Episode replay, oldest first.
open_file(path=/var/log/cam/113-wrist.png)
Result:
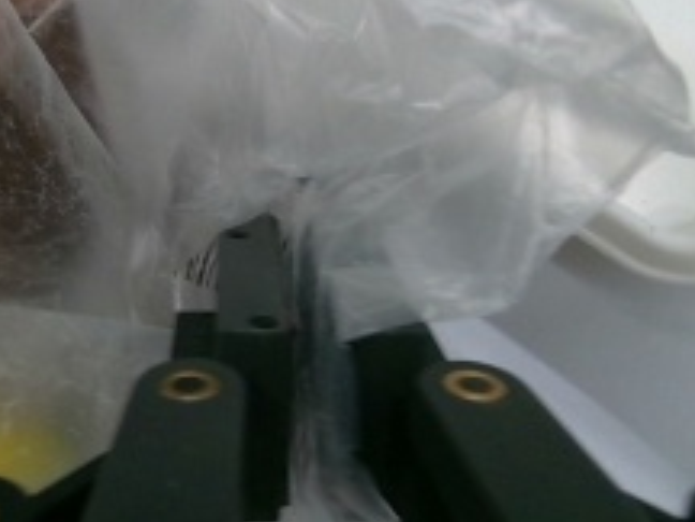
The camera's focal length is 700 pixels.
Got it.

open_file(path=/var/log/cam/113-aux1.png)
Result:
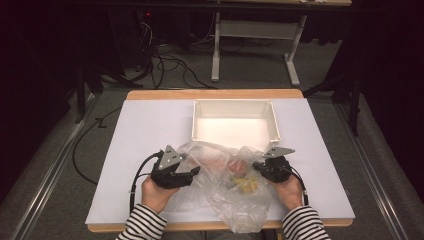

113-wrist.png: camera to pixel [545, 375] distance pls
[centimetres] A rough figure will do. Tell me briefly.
Roughly 13 cm from the viewpoint.

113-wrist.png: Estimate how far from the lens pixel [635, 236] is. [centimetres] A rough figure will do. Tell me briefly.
Estimated at 11 cm.

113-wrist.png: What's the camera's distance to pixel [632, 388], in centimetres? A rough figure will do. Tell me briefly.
Around 13 cm.

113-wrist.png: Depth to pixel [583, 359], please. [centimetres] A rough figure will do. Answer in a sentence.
That's 13 cm.

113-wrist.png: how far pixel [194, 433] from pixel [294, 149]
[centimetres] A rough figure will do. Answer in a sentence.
My estimate is 5 cm.

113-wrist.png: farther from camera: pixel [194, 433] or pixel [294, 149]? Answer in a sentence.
Pixel [294, 149] is further away.

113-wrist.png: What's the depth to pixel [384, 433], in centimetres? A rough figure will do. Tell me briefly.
8 cm from the camera.

